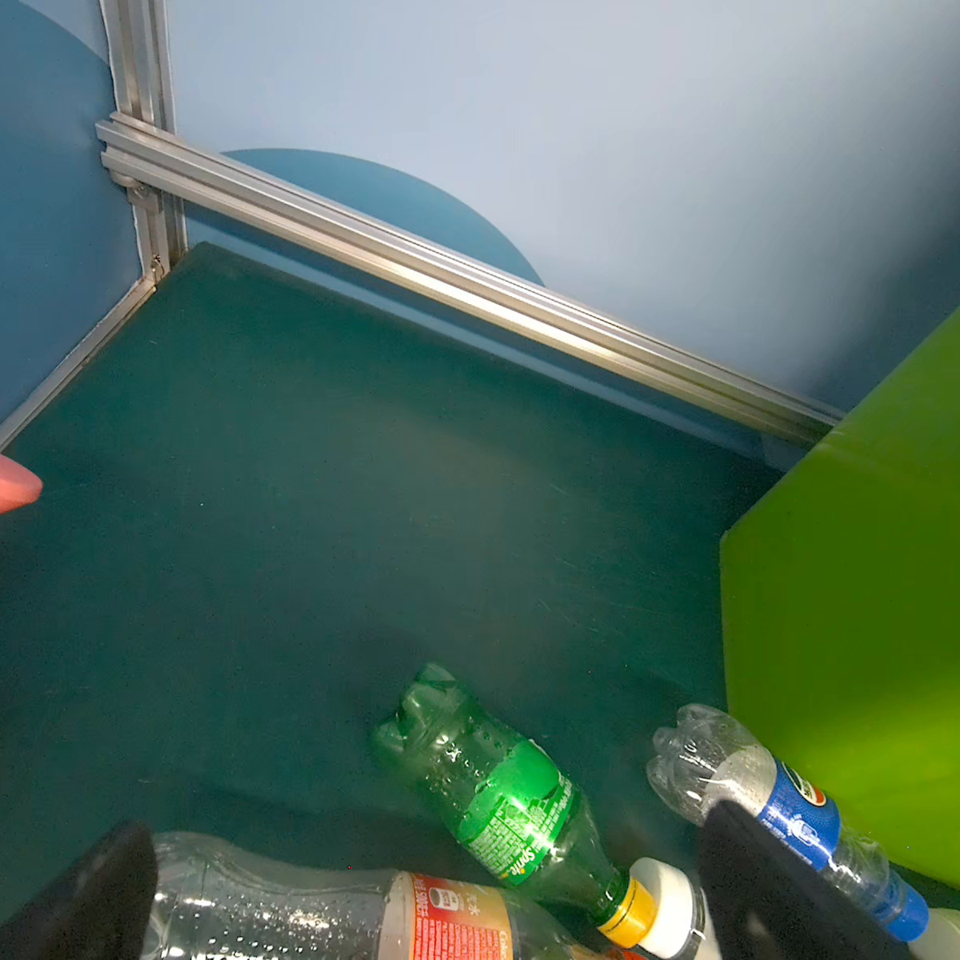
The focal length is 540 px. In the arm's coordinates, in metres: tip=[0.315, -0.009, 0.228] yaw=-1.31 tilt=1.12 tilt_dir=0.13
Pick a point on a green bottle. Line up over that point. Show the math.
Green bottle: at (490, 782)
Going straight down, the gripper lands at: (301, 905)
Error right in the picture ≈ 0.085 m
Error up in the picture ≈ 0.047 m
Picture right, in the arm's axes = (cos(yaw), sin(yaw)) = (cos(-1.31), sin(-1.31)) = (0.258, -0.966)
Picture up, in the arm's axes = (-sin(yaw), cos(yaw)) = (0.966, 0.258)
Move = error right × picture right + error up × picture up = 0.085 × (0.258, -0.966) + 0.047 × (0.966, 0.258) = (0.067, -0.070) m
Goal = tip + move = (0.315, -0.009) + (0.067, -0.070) = (0.382, -0.079) m
Distance to move = √(0.067² + (-0.070)²) = 0.097 m
Lined up before moving (within 0.02 m)? 0.097 ≥ 0.02, so no
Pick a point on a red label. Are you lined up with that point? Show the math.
Red label: at (458, 911)
Going straight down, the gripper lands at: (301, 905)
Error right in the picture ≈ 0.065 m
Error up in the picture ≈ -0.004 m
Picture right, in the arm's axes = (cos(yaw), sin(yaw)) = (cos(-1.31), sin(-1.31)) = (0.258, -0.966)
Picture up, in the arm's axes = (-sin(yaw), cos(yaw)) = (0.966, 0.258)
Move = error right × picture right + error up × picture up = 0.065 × (0.258, -0.966) + (-0.004) × (0.966, 0.258) = (0.013, -0.064) m
Goal = tip + move = (0.315, -0.009) + (0.013, -0.064) = (0.328, -0.073) m
Distance to move = √(0.013² + (-0.064)²) = 0.065 m
Lined up (within 0.02 m)? 0.065 ≥ 0.02, so no
